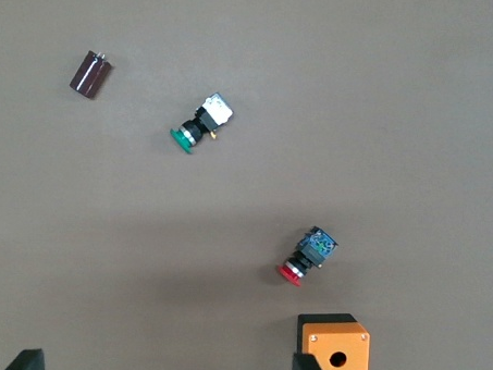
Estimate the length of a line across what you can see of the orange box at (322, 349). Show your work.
True span ≈ 8.9 cm
Endpoints: (297, 349), (369, 349)
Span in pixels = 369 - 297 = 72 px
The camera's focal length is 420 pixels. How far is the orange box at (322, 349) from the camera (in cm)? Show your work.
Depth = focal length * true span / span in pixels = 420 * 8.9 / 72 = 51.9 cm
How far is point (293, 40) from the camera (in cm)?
53.0
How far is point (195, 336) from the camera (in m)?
0.593
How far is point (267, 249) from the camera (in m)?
0.572
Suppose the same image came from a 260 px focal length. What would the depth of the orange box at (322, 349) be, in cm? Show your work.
Depth = focal length * true span / span in pixels = 260 * 8.9 / 72 = 32.1 cm
